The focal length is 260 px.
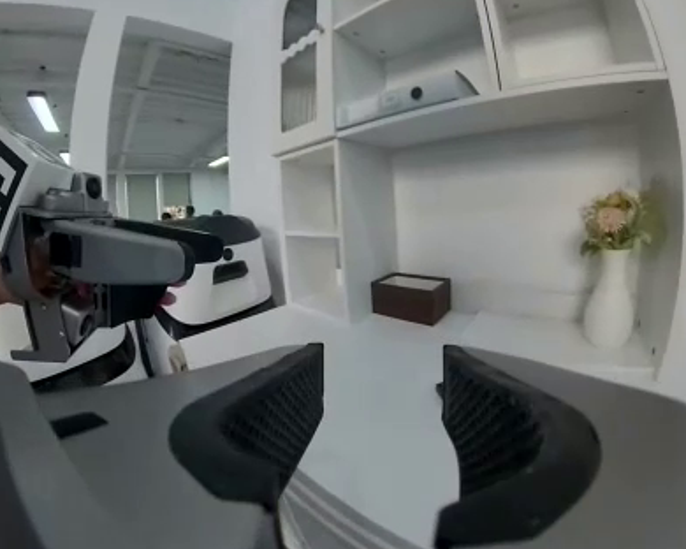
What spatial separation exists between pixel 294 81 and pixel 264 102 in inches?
27.51

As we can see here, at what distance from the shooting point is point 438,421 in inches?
14.88

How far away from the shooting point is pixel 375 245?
785mm

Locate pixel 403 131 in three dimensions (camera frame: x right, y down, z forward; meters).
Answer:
(0.141, -0.343, 0.566)

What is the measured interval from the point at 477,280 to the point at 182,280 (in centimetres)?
71.2

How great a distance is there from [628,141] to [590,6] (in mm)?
368

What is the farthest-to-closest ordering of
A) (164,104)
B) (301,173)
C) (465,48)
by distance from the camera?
1. (164,104)
2. (301,173)
3. (465,48)

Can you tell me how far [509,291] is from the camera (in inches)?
24.73

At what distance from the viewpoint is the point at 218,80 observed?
7.606ft

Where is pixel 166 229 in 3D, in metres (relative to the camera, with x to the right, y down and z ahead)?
(-0.155, -0.033, 0.216)

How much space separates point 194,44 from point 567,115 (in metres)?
2.397

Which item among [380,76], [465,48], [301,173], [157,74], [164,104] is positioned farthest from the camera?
[164,104]

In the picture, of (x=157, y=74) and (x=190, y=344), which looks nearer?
(x=190, y=344)

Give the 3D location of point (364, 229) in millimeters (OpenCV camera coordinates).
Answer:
(61, -125, 743)

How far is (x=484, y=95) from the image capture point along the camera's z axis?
13.94 inches

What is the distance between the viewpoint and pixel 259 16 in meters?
1.170

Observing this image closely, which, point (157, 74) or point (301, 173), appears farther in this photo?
point (157, 74)

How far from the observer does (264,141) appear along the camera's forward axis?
128.4 centimetres

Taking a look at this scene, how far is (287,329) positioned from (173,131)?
4.543 m

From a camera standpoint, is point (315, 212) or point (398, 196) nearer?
point (398, 196)

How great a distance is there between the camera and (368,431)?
38.4 centimetres

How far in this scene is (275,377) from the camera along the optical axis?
0.079 metres

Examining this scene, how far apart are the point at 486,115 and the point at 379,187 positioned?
15.37 inches
